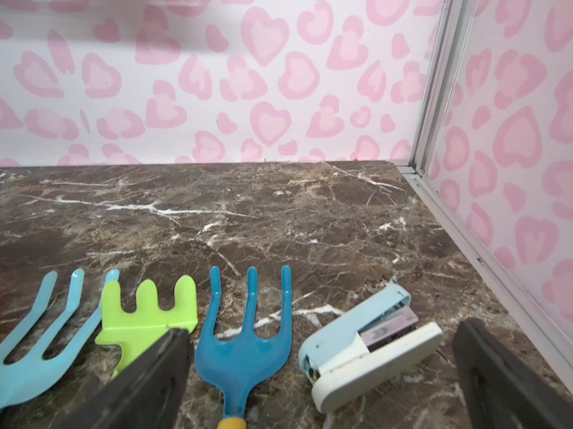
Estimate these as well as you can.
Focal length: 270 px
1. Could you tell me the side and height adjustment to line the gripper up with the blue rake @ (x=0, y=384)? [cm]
Correction is 20.7 cm to the left and 9.7 cm down.
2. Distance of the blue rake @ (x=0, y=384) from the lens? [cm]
Close to 17.5 cm.
